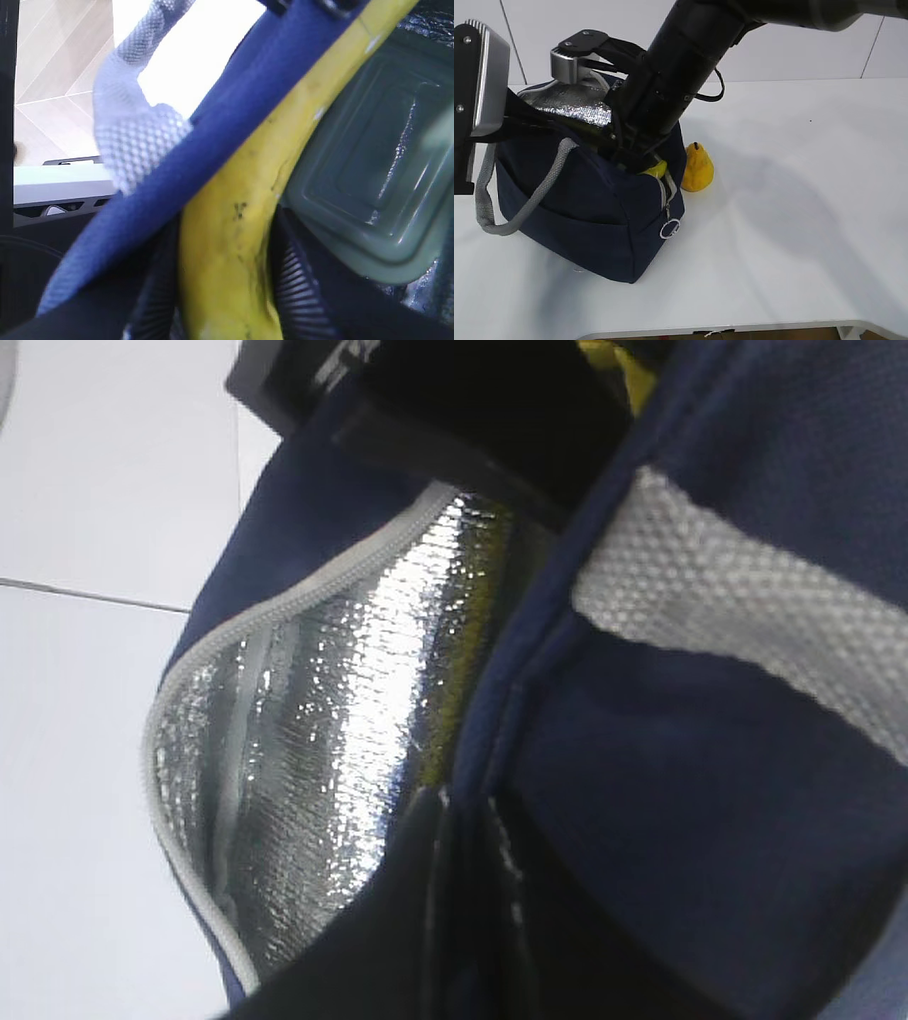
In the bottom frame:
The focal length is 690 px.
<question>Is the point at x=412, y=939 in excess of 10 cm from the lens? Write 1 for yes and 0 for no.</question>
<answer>0</answer>
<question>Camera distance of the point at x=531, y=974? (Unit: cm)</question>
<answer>6.8 cm.</answer>
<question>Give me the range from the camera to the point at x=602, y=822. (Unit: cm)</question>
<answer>11.7 cm from the camera.</answer>
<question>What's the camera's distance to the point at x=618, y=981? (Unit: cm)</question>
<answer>6.6 cm from the camera.</answer>
